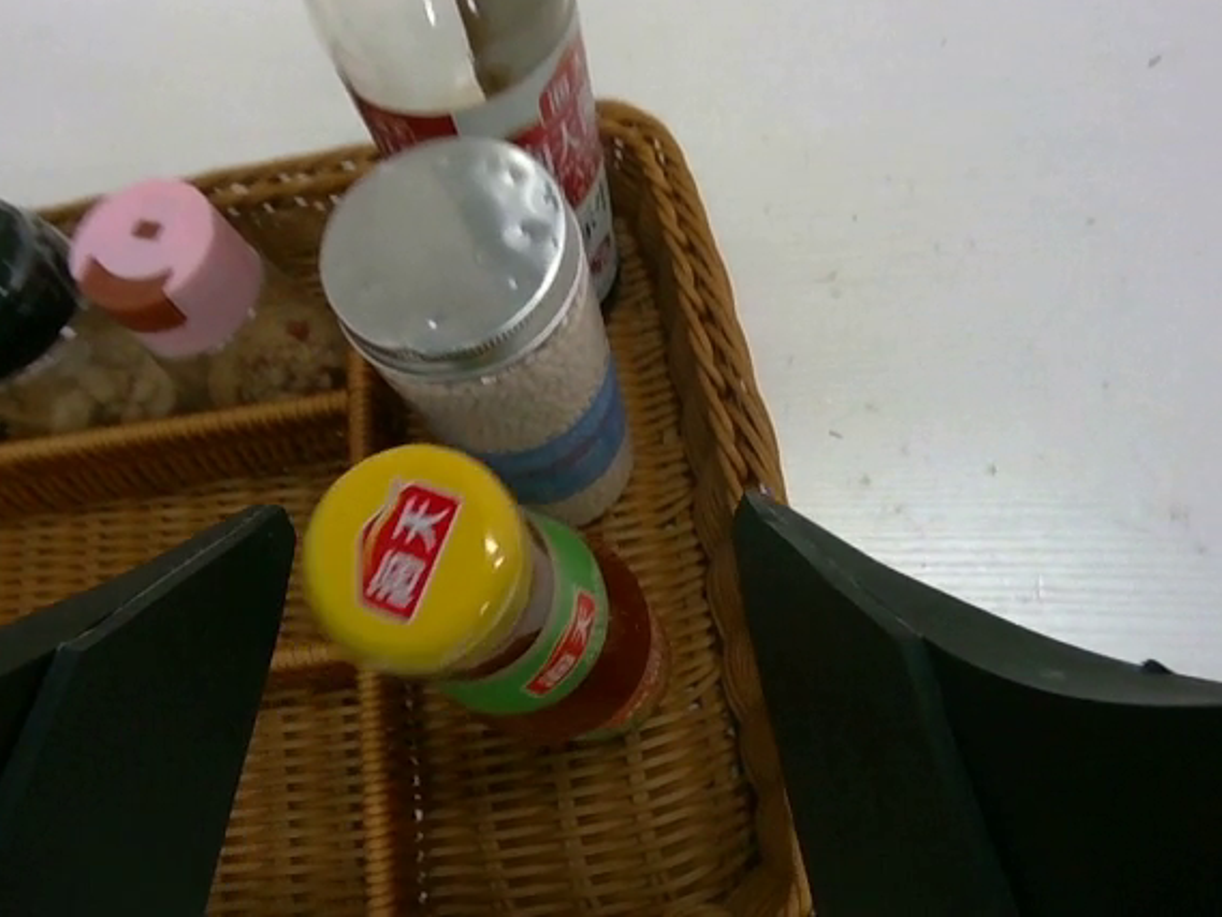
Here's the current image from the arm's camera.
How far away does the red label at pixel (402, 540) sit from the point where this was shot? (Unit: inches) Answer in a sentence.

From the viewpoint of this photo, the red label at pixel (402, 540) is 4.7 in away.

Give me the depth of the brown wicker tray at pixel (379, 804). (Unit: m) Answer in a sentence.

Along the camera's viewing axis, the brown wicker tray at pixel (379, 804) is 0.236 m out.

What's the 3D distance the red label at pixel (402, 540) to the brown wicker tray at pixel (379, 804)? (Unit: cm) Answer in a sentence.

A string stretched from the red label at pixel (402, 540) to the brown wicker tray at pixel (379, 804) would measure 15.1 cm.

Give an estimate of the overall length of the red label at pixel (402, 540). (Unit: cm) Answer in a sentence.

The estimate for the length of the red label at pixel (402, 540) is 1.8 cm.

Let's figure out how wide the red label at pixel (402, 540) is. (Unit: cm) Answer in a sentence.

In reality, the red label at pixel (402, 540) is 1.2 cm wide.

